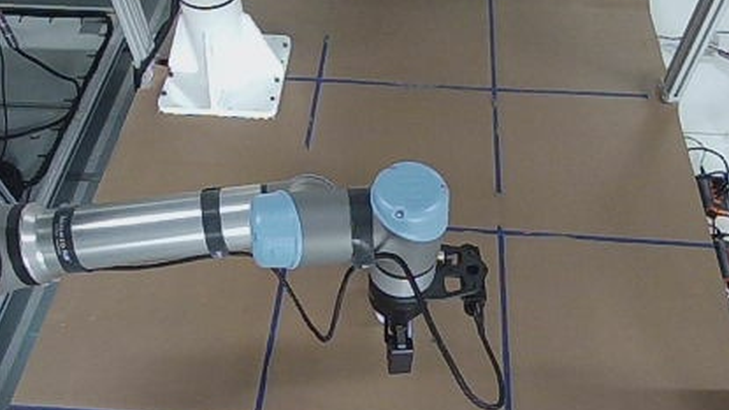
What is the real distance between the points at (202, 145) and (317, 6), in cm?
52.6
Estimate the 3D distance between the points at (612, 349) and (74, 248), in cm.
84.5
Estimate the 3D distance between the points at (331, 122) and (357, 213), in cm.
82.1
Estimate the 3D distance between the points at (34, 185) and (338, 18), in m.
1.293
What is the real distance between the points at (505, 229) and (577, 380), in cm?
32.1
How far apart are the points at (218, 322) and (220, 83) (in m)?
0.556
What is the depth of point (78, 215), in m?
0.728
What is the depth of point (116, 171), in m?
1.320
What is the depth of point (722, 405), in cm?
104.4
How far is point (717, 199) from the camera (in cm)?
137.7
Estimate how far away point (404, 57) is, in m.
1.531
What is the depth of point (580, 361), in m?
1.090
